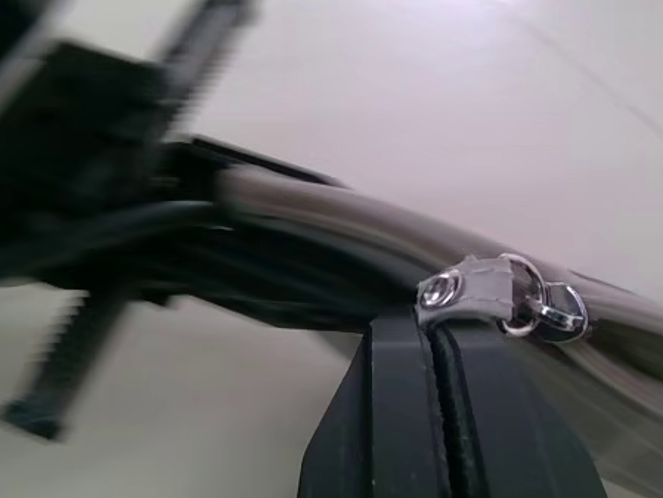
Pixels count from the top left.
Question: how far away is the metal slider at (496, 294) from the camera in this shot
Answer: about 9cm

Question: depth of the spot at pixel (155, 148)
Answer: about 13cm

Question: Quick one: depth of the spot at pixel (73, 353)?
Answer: about 12cm

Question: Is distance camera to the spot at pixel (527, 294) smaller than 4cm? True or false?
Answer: false

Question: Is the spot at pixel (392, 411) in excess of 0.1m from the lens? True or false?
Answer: false

